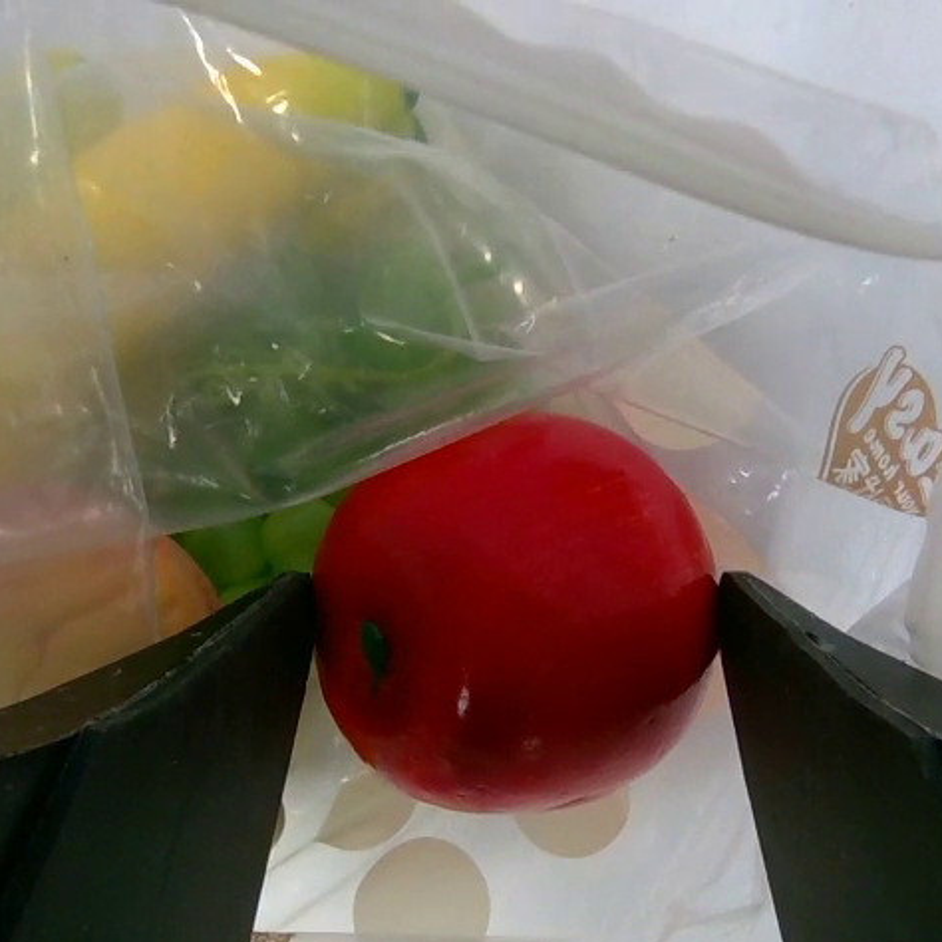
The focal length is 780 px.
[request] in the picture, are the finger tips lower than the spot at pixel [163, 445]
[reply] Yes.
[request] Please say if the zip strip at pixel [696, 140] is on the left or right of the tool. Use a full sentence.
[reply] Aligning the TCP with the zip strip at pixel [696, 140] requires a shift to the right.
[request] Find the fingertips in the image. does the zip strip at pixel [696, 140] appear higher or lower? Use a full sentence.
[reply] The zip strip at pixel [696, 140] is higher in the image.
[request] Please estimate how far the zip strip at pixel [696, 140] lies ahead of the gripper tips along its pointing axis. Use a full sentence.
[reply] The gripper's remaining advance to be level with the zip strip at pixel [696, 140] is 10.2 centimeters.
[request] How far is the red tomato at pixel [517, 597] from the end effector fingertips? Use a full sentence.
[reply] The red tomato at pixel [517, 597] sits 2.6 centimeters from the gripper's fingertips.
